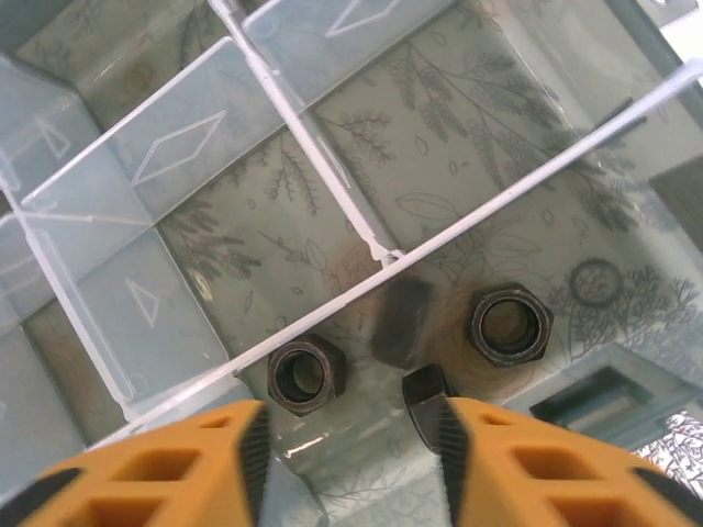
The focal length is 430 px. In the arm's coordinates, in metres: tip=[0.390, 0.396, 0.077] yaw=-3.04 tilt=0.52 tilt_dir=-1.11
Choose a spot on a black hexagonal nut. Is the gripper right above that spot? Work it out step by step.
Black hexagonal nut: at (305, 373)
Spot straight below the gripper: (388, 364)
Error right in the picture ≈ -0.027 m
Error up in the picture ≈ -0.002 m
Picture right, in the arm's axes = (cos(yaw), sin(yaw)) = (cos(-3.04), sin(-3.04)) = (-0.995, -0.101)
Picture up, in the arm's axes = (-sin(yaw), cos(yaw)) = (0.101, -0.995)
Move = error right × picture right + error up × picture up = -0.027 × (-0.995, -0.101) + (-0.002) × (0.101, -0.995) = (0.027, 0.005) m
Target = tip + move = (0.390, 0.396) + (0.027, 0.005) = (0.417, 0.401) m
Distance to move = √(0.027² + 0.005²) = 0.027 m
Lined up (within 0.02 m)? 0.027 ≥ 0.02, so no
